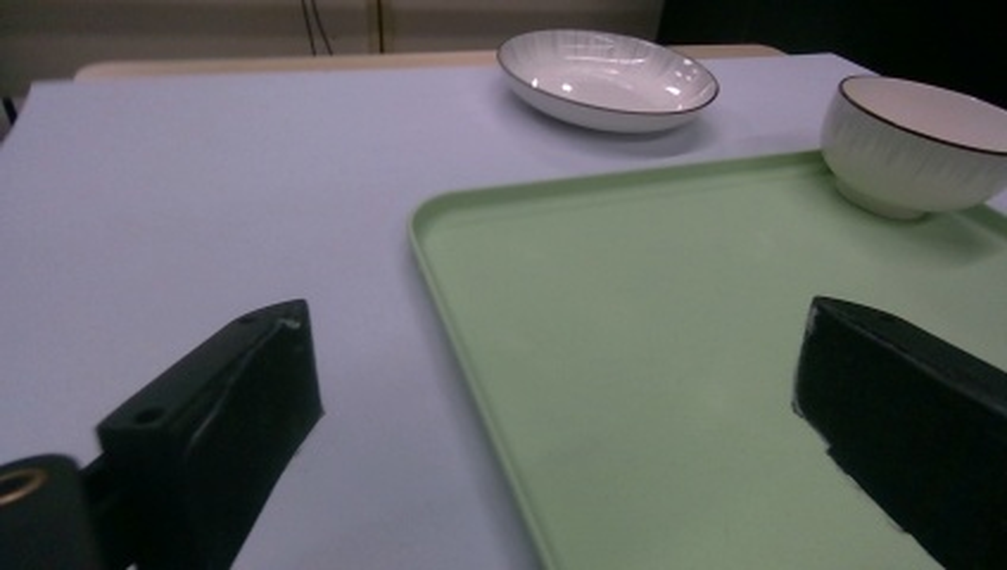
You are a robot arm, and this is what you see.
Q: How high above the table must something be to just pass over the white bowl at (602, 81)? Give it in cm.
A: 3.0
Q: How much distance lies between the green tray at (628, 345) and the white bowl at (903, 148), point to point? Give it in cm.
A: 21.0
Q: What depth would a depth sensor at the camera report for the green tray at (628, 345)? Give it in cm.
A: 23.3
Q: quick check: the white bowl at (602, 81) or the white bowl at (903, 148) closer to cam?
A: white bowl at (903, 148)
